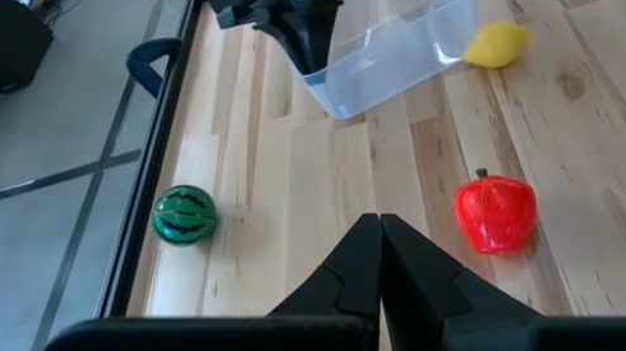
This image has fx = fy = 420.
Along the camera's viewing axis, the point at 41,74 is 321.8 centimeters out.
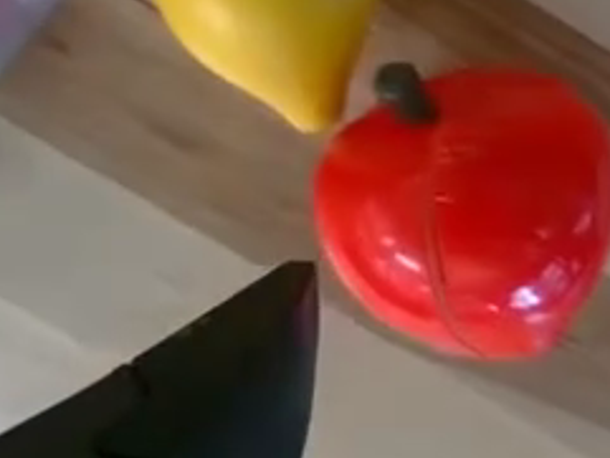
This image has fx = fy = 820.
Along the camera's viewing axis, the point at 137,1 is 19.3 centimeters out.
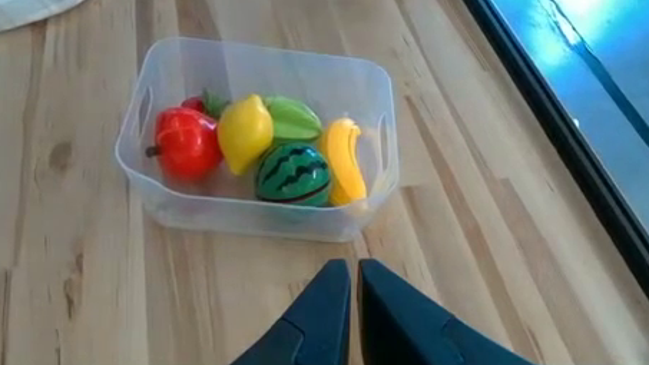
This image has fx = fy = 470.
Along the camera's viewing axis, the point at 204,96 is 42.6 centimeters out.
